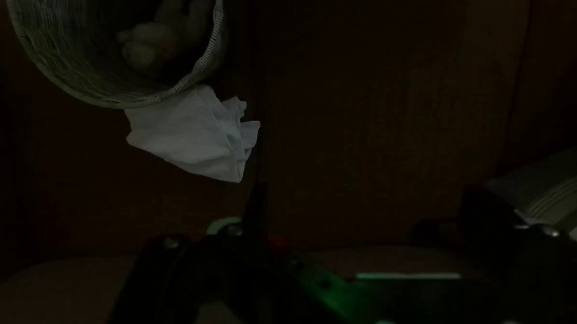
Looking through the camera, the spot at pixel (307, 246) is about 792 mm away.
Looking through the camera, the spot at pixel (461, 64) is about 699 mm away.
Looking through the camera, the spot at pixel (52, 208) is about 827 mm away.
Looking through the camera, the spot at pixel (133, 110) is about 690 mm away.
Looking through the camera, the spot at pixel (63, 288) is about 733 mm away.
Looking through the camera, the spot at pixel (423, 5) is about 687 mm away.
